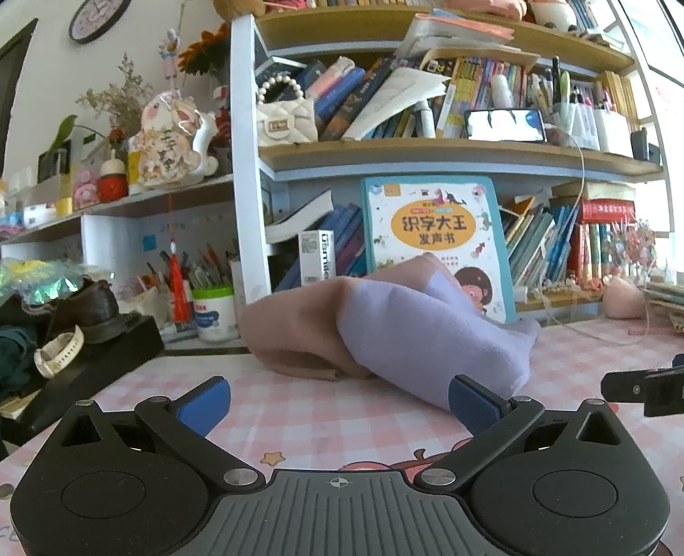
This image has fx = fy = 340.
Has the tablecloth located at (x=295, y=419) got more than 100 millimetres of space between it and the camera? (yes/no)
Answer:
yes
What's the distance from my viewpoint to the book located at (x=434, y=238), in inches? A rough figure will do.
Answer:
Close to 21 inches.
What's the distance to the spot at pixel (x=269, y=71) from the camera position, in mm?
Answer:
I'd estimate 497 millimetres.
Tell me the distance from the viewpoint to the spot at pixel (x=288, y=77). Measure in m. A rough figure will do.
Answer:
Estimated at 0.52 metres.
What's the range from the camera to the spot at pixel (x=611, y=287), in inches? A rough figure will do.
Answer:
The depth is 19 inches.
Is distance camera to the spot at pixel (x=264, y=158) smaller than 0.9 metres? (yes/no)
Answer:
yes
